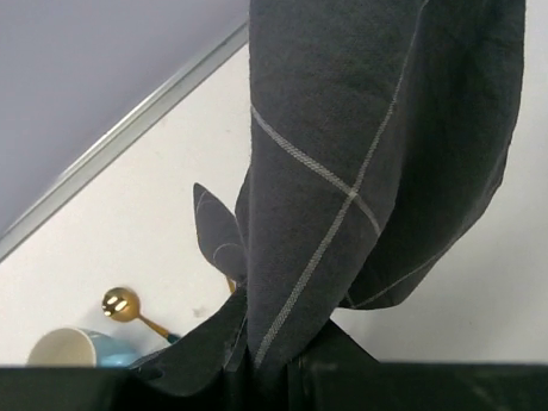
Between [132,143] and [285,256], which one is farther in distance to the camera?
[132,143]

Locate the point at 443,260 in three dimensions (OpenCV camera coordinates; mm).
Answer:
(186, 60, 498)

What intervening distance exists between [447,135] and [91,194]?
0.621 m

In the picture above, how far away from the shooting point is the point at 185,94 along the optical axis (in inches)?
27.09

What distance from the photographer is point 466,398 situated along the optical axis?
0.031 m

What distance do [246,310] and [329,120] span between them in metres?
0.051

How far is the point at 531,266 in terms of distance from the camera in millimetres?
470

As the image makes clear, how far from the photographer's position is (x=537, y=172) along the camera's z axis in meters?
0.504

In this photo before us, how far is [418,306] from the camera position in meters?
0.488

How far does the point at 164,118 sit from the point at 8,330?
0.354 metres

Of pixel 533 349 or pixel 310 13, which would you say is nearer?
pixel 310 13

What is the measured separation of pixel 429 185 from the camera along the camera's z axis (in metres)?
0.127

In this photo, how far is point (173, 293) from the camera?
57.5cm

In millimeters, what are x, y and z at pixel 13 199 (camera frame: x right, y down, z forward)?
(-360, -8, 658)

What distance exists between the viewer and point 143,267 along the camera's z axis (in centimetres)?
59.9

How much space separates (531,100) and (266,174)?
556mm

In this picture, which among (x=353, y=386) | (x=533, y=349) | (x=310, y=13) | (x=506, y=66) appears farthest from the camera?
(x=533, y=349)

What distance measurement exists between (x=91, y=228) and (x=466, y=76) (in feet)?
1.996

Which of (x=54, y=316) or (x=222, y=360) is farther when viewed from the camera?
(x=54, y=316)

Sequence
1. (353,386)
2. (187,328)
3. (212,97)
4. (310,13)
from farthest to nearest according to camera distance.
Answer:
(212,97), (187,328), (310,13), (353,386)

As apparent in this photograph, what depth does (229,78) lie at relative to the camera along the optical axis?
26.53 inches

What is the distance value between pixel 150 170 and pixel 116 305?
7.43 inches

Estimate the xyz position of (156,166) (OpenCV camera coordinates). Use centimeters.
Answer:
(-16.0, -5.3, 65.1)
